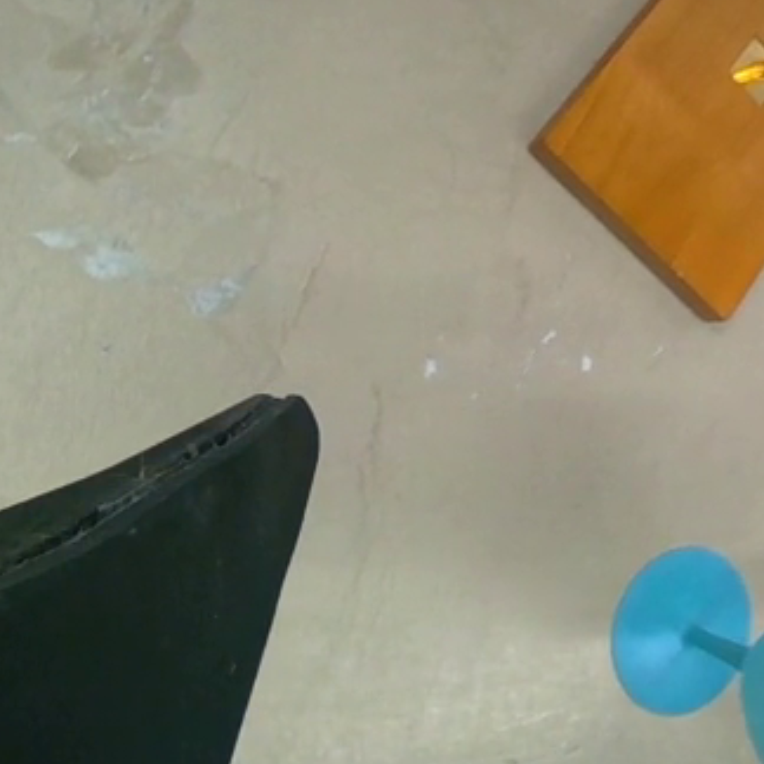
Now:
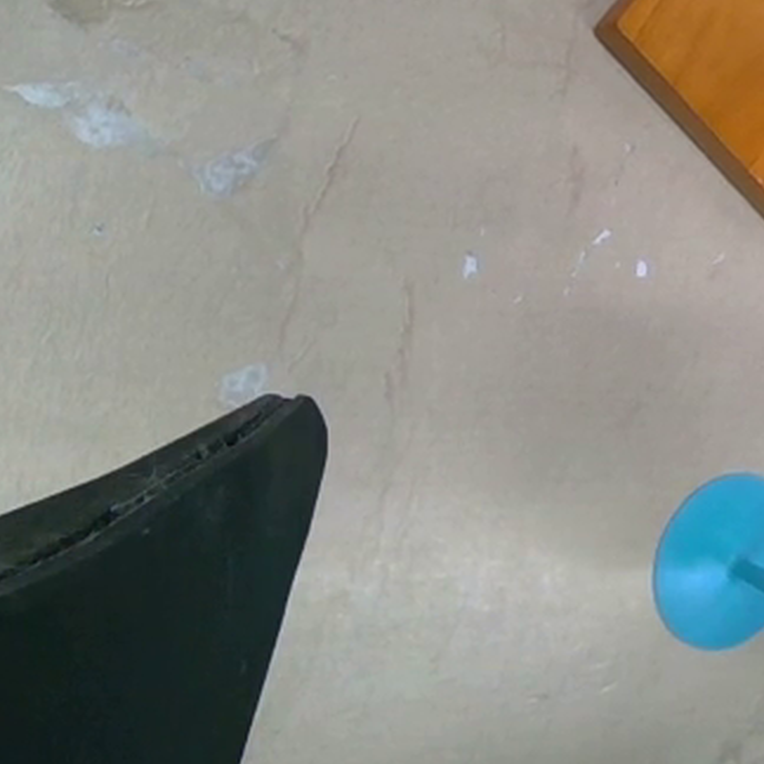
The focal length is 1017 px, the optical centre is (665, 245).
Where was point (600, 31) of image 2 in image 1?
[533, 151]
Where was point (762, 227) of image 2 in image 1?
[693, 319]
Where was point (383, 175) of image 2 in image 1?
[350, 292]
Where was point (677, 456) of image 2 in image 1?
[629, 532]
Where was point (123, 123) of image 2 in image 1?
[126, 259]
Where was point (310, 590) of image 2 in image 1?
[293, 663]
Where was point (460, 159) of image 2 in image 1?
[419, 274]
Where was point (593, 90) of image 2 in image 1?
[534, 208]
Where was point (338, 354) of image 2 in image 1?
hidden
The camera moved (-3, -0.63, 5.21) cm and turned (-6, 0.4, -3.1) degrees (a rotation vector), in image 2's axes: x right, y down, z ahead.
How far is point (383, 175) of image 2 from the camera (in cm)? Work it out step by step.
In image 1: (350, 292)
Lens distortion: small
With the camera's turn undone = (350, 292) rotated by (6, -0.4, 3.1) degrees = (343, 168)
Parallax in x = 343 - 383 = -40 px
Pixels from centre = 343 - 665 = -322 px
Depth = (focal length * move right - pixels from centre * move ahead) / parallax = (1017 * (-3) - (-322) * 5.21) / (-40) = (-3051 - (-1677.62)) / (-40) = -1373.38 / (-40) = 34.3 cm
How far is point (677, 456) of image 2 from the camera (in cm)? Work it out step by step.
In image 1: (629, 532)
Lens distortion: small
With the camera's turn undone = (629, 532) rotated by (6, -0.4, 3.1) degrees = (611, 418)
Parallax in x = 611 - 677 = -66 px
Pixels from centre = 611 - 665 = -54 px
Depth = (focal length * move right - pixels from centre * move ahead) / parallax = (1017 * (-3) - (-54) * 5.21) / (-66) = (-3051 - (-281.34)) / (-66) = -2769.66 / (-66) = 42.0 cm
